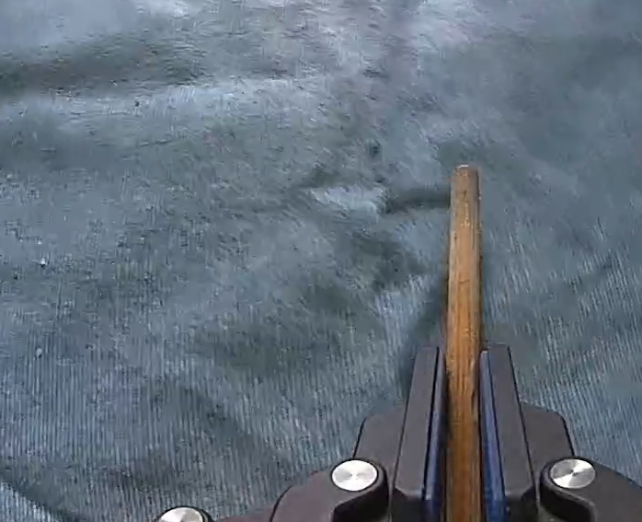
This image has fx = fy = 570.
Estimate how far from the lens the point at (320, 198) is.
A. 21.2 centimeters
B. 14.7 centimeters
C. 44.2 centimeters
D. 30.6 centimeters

B

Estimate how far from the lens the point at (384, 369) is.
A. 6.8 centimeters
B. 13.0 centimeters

B

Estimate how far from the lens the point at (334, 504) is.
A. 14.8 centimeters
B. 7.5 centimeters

B

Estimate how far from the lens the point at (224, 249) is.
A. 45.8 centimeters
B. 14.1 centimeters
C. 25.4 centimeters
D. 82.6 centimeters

B

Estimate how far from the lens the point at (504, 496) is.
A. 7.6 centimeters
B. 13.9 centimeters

A

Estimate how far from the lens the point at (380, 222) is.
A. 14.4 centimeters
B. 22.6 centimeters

A

